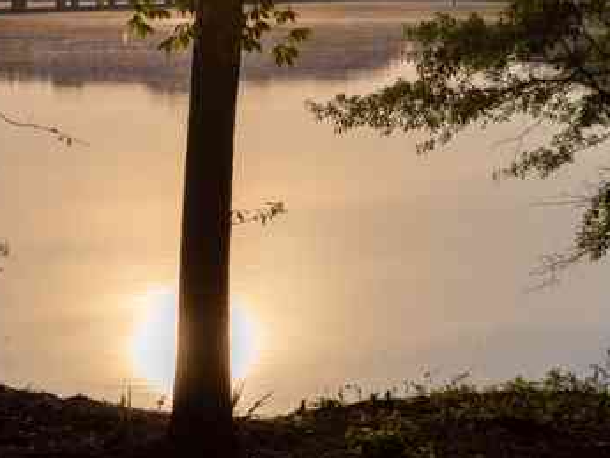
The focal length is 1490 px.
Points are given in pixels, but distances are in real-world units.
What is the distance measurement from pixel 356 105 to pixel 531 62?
206 cm

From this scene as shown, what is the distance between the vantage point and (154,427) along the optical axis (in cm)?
1488

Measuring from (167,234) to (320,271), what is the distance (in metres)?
8.49

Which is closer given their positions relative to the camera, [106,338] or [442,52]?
[442,52]

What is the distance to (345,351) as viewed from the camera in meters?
40.1

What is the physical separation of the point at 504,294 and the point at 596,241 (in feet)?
99.3

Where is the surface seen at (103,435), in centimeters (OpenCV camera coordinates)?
(-196, 201, 1450)

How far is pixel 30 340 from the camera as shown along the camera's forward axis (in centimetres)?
3938

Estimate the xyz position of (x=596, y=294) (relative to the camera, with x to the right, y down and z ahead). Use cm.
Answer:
(984, 220, 4977)

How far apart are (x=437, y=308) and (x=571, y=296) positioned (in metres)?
6.38

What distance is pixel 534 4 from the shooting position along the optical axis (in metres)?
16.4

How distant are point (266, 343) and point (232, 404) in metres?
26.8

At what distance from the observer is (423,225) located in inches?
2273

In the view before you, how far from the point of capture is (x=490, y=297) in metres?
46.8

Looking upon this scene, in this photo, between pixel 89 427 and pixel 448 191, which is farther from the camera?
pixel 448 191

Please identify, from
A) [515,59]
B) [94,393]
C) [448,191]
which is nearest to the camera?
[515,59]

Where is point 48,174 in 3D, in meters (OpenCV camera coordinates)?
(-11.71, -2.49, 68.81)

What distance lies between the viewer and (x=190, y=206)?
528 inches

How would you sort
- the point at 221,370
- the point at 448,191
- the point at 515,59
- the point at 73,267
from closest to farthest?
the point at 221,370 → the point at 515,59 → the point at 73,267 → the point at 448,191

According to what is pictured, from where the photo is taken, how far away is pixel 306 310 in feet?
146

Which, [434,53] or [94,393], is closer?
[434,53]

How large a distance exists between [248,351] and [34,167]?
33.8 meters

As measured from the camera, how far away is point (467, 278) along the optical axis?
161ft
